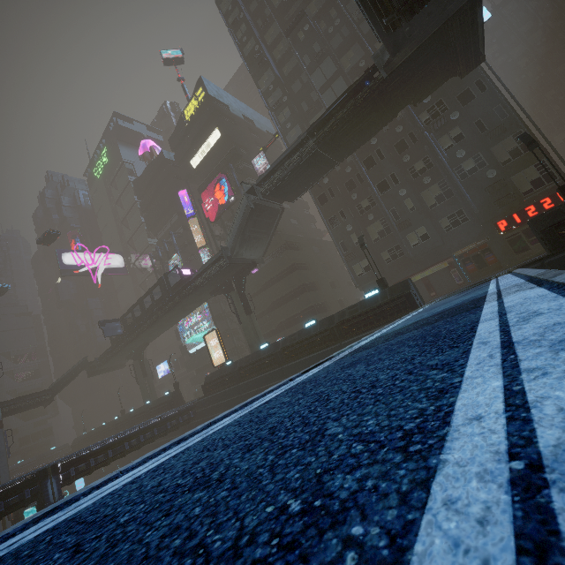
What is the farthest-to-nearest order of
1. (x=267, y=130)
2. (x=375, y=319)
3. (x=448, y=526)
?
(x=267, y=130), (x=375, y=319), (x=448, y=526)

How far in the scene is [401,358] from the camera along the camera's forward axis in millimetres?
2832

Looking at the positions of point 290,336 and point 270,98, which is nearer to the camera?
point 290,336

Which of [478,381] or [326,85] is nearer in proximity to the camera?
[478,381]

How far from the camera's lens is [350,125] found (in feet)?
69.5

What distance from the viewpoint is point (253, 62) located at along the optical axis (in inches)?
1444

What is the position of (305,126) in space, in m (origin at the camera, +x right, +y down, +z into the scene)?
(2.62, -18.15, 32.91)

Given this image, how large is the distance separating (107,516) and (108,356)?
174 feet

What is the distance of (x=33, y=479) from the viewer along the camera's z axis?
65.6 feet

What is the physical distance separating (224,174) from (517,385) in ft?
139

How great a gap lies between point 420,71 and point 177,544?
25.3 metres

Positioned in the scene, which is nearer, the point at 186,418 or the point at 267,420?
the point at 267,420

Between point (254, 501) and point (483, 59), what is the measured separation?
28058 mm

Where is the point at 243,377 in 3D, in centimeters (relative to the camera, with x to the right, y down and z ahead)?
(-378, 913, 2719)

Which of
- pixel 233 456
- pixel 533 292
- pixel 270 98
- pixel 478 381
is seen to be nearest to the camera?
pixel 478 381

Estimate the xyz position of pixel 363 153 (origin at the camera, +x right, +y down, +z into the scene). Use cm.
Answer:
(818, -1309, 2859)

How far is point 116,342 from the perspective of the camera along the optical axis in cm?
4250

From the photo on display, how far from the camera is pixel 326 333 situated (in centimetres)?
2139

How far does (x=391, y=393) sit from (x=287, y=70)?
43552 millimetres

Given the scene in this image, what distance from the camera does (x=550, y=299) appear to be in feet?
8.98

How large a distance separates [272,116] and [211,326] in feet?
102

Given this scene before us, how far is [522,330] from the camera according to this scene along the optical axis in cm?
195

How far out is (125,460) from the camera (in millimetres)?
42375
